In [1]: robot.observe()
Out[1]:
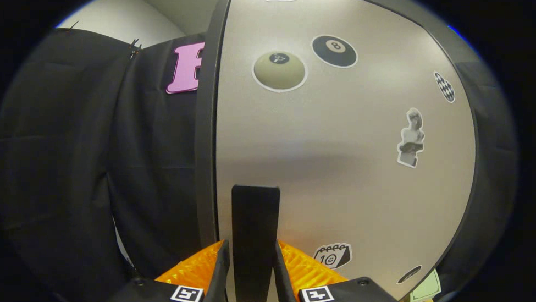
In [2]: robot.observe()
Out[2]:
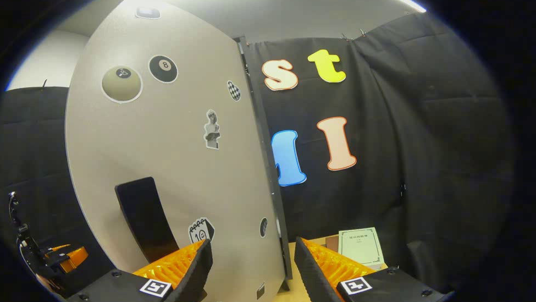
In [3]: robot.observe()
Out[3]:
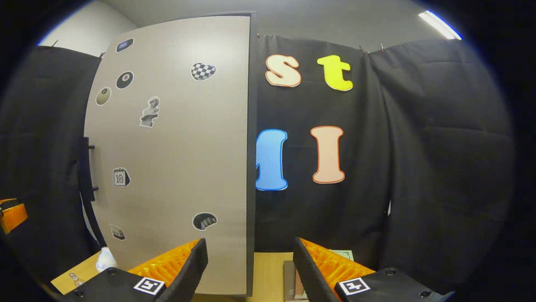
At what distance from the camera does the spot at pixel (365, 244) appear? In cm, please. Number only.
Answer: 72.3
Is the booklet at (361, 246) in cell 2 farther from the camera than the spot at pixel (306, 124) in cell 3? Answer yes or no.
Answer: no
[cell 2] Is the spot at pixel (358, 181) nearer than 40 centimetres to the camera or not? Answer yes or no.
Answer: no
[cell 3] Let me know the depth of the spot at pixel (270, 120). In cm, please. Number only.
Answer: 85.5
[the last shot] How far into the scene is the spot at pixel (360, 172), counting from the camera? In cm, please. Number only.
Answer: 82.8
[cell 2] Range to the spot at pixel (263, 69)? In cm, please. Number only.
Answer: 88.1
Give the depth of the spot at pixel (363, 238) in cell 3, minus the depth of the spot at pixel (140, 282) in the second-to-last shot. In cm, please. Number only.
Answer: 69.7
